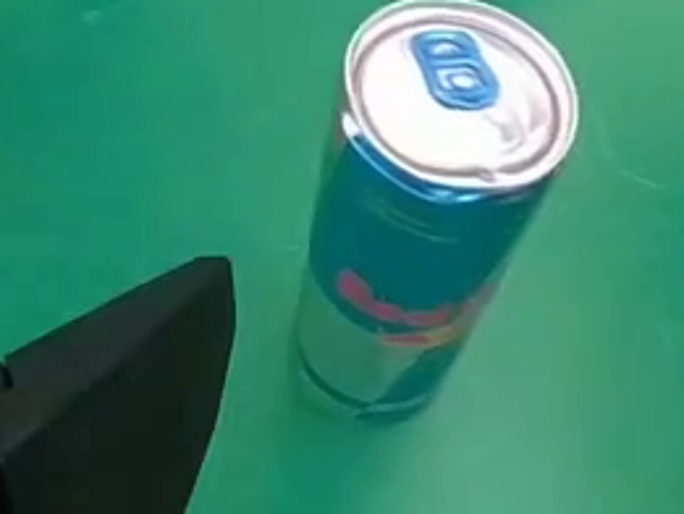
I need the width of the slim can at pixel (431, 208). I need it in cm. roughly 4.8 centimetres
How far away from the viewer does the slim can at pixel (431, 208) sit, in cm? roughly 17.2 centimetres
